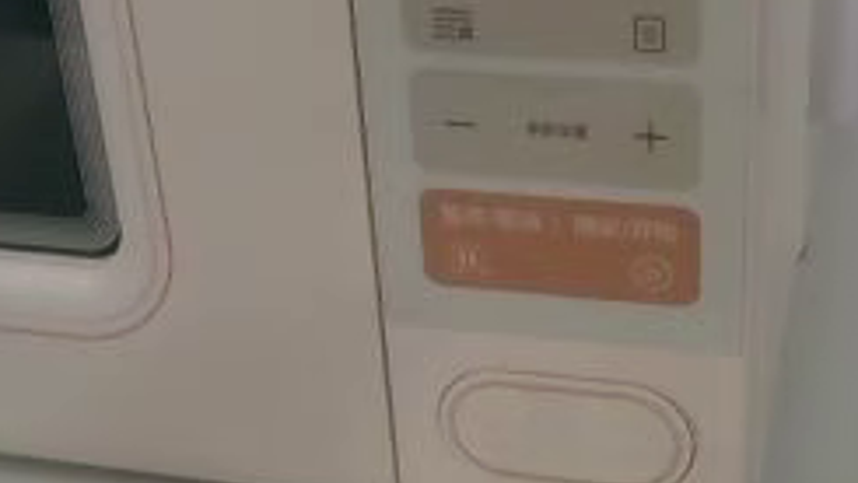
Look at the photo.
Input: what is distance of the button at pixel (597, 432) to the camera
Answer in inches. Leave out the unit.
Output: 12.0
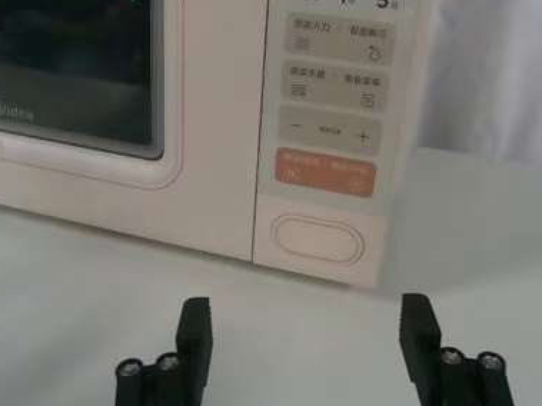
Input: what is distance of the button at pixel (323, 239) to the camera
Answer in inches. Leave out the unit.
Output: 13.7
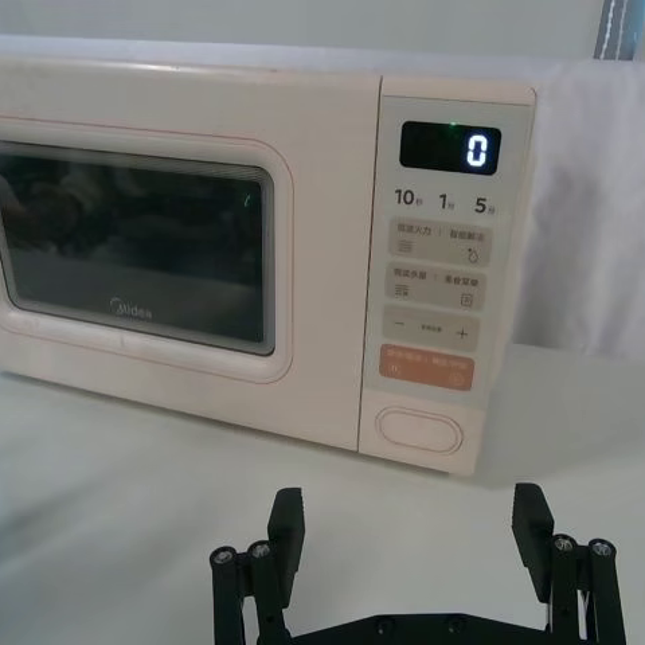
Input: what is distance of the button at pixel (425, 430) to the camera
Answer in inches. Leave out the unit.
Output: 13.7
